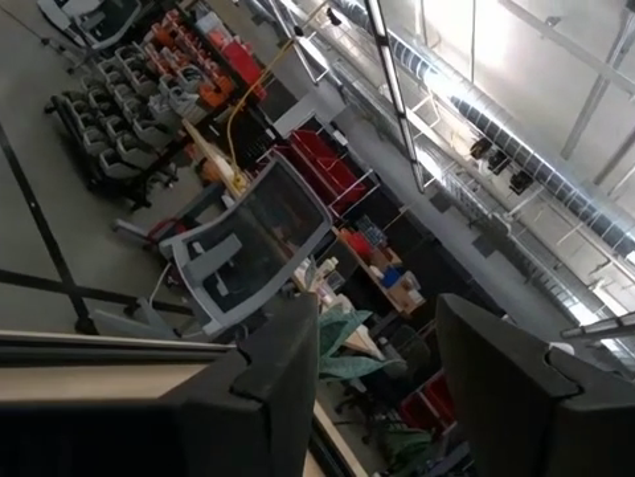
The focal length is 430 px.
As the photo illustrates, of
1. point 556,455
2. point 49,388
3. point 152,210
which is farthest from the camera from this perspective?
point 152,210

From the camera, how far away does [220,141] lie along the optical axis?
281.6 cm

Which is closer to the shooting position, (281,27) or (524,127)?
(524,127)

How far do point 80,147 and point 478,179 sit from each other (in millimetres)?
3435

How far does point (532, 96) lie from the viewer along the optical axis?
333.0 cm

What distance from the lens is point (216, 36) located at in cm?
286.1

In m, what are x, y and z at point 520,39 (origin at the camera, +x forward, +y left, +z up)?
(3.009, -1.467, 1.439)

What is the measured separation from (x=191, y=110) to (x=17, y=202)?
43.47 inches

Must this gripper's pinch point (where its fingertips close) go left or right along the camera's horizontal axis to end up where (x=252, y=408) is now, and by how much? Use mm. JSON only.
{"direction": "left", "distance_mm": 24}

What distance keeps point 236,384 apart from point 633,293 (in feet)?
14.180

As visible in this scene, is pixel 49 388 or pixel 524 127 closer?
pixel 49 388

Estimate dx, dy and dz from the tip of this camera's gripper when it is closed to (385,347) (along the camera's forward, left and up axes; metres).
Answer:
(3.404, -0.550, -0.883)

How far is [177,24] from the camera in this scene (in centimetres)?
301.0

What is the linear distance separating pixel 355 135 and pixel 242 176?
2542mm

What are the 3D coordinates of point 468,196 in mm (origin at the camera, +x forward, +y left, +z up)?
(4341, -1564, 430)

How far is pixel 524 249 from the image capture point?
3.985 meters

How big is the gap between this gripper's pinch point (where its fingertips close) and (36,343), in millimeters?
412

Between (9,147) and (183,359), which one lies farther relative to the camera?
(9,147)

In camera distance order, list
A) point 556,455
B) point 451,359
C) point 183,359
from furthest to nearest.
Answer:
point 183,359, point 451,359, point 556,455

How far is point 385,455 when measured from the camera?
133.75 inches

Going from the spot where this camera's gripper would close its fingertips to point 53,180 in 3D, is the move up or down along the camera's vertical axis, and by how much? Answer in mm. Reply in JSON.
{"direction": "up", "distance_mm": 352}

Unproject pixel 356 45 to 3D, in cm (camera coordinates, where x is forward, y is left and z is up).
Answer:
(467.3, -43.1, 210.6)

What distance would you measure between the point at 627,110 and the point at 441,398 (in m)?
2.510

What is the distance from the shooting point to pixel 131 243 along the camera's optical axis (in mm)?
2773

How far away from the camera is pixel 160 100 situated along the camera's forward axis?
110.97 inches

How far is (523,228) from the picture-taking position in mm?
4053

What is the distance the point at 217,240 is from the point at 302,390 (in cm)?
179.3
